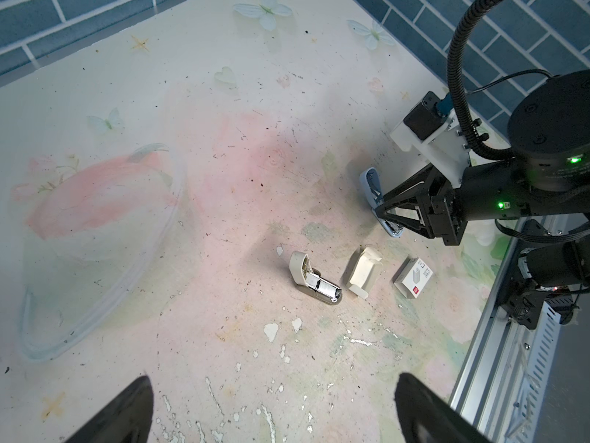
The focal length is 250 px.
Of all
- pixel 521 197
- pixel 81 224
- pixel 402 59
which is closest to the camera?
pixel 521 197

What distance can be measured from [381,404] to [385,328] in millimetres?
90

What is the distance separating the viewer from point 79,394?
0.729 ft

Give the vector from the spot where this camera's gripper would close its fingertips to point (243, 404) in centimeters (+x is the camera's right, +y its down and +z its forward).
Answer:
(-5.0, 13.7, 17.8)

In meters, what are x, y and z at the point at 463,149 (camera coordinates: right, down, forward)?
(0.176, -0.070, 0.287)

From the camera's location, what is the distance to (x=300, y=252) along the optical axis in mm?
287

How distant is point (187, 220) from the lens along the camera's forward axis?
1.047 feet

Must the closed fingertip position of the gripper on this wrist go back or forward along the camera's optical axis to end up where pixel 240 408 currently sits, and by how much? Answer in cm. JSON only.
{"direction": "forward", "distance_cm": 17.5}

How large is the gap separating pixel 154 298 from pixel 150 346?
0.162 feet

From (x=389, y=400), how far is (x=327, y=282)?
6.40 inches

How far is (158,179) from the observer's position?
326 mm

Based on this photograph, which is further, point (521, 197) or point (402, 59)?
point (402, 59)

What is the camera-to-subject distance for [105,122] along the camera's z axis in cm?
33.0

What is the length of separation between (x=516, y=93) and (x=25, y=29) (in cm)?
86.7

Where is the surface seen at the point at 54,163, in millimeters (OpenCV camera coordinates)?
(-302, -69, 292)

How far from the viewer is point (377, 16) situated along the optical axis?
0.669 meters

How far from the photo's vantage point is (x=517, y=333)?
427 mm

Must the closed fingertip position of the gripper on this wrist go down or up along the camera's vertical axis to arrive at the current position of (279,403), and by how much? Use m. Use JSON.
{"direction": "down", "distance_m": 0.143}

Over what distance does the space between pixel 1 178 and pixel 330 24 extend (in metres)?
0.604

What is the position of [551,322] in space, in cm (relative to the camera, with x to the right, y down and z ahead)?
(43.7, 16.3, 45.7)

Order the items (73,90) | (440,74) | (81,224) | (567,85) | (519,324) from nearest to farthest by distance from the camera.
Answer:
(567,85)
(81,224)
(73,90)
(519,324)
(440,74)

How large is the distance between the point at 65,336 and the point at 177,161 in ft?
0.765

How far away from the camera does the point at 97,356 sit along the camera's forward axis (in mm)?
238

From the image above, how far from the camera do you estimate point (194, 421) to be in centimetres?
24.6

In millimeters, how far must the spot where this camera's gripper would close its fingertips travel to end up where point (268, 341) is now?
227

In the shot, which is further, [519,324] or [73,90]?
[519,324]
